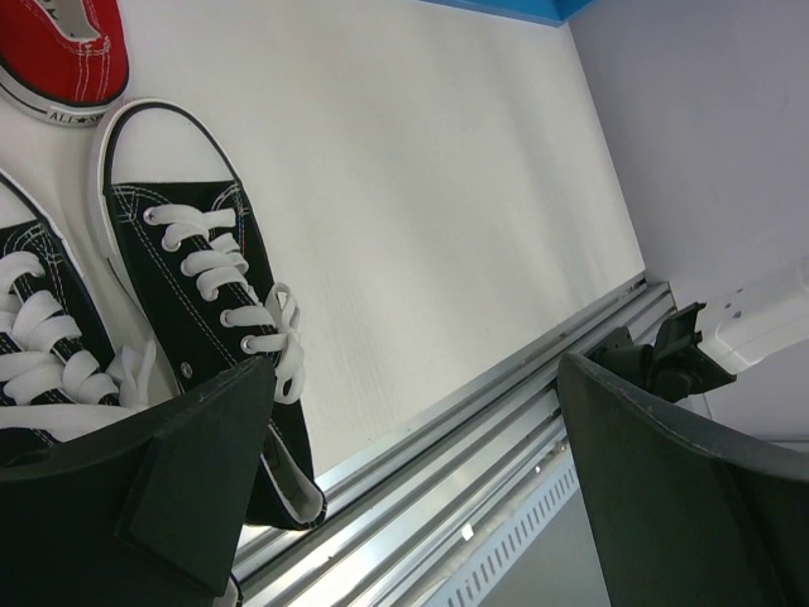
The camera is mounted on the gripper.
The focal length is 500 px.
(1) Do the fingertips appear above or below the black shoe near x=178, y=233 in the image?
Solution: The fingertips appear below the black shoe near x=178, y=233 in the image.
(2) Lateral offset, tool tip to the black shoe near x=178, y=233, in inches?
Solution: 4.8 in to the left to line up with the black shoe near x=178, y=233.
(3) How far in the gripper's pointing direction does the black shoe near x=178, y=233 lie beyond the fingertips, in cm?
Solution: 10.7 cm forward.
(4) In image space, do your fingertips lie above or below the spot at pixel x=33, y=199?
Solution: In the photo, the fingertips are below the spot at pixel x=33, y=199.
